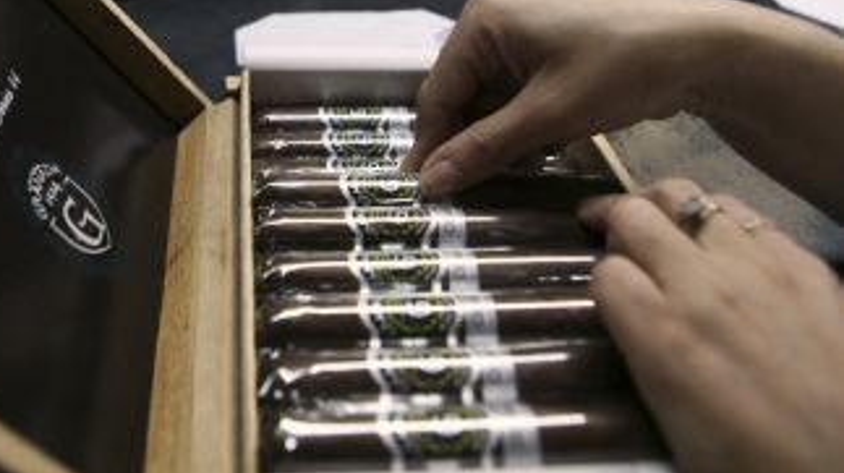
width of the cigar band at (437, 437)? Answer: 2 cm
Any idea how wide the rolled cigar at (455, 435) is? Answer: 2 cm
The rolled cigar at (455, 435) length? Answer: 14 cm
